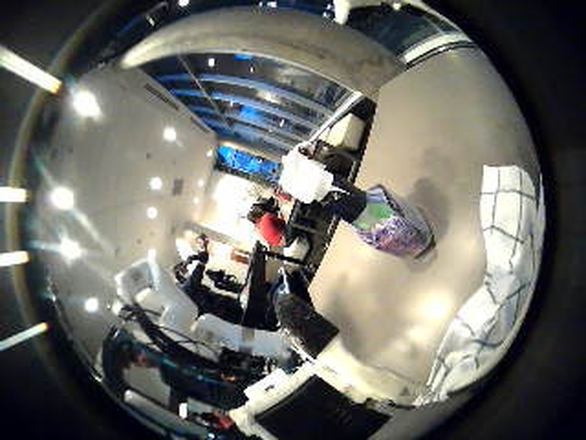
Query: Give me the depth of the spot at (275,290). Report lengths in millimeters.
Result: That's 1066 mm.
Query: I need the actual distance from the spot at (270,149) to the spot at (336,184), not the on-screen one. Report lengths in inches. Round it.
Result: Roughly 241 in in a straight line.
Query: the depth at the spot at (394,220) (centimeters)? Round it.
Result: Somewhere near 14 cm.
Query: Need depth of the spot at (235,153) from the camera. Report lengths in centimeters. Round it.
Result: 588 cm or so.
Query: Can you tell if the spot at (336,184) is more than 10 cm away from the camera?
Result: Yes.
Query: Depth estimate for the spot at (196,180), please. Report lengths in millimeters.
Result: Roughly 4904 mm.
